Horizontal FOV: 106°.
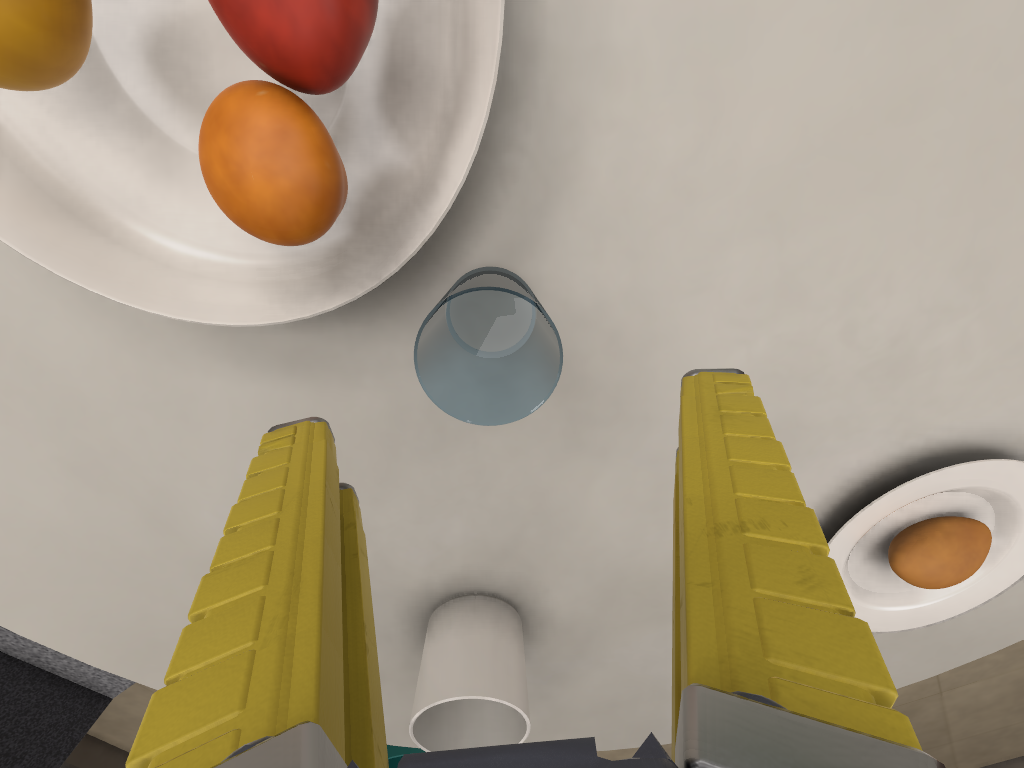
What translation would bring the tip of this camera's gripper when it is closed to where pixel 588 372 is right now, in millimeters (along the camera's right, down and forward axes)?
(58, -31, 139)

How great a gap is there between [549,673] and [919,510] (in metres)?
0.403

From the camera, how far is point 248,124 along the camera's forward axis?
0.461 feet

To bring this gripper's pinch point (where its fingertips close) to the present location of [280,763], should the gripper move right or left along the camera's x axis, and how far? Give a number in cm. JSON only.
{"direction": "left", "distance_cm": 2.7}

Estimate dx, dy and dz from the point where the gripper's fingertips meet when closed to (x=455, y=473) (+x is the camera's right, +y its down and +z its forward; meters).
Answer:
(-0.046, 0.052, 0.173)

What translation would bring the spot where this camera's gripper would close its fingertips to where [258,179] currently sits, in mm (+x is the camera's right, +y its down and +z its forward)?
(-95, -100, 1)

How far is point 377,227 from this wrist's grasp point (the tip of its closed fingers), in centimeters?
15.2

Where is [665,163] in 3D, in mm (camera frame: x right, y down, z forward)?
(91, -131, 229)

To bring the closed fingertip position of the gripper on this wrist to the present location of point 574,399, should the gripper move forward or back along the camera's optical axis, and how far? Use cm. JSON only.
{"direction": "forward", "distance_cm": 14.8}

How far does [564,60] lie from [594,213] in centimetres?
7.8

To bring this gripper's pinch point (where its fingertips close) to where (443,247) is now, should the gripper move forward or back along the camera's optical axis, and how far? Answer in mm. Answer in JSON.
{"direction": "forward", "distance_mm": 99}

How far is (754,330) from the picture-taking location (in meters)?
0.275

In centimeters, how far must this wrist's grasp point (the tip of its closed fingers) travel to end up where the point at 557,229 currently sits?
15.6

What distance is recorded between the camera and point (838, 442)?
320mm

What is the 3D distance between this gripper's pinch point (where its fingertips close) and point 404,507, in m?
0.224

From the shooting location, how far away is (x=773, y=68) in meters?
0.211

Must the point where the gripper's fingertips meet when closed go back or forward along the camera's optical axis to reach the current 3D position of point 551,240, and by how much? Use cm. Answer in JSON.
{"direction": "forward", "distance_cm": 10.0}

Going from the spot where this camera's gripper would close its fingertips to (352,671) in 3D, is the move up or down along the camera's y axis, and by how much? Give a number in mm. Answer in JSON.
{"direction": "down", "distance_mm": 43}

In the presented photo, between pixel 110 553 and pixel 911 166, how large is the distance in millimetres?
670

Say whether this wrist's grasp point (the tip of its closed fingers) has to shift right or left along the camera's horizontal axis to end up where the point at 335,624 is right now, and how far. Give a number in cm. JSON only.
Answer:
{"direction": "left", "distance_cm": 3.3}
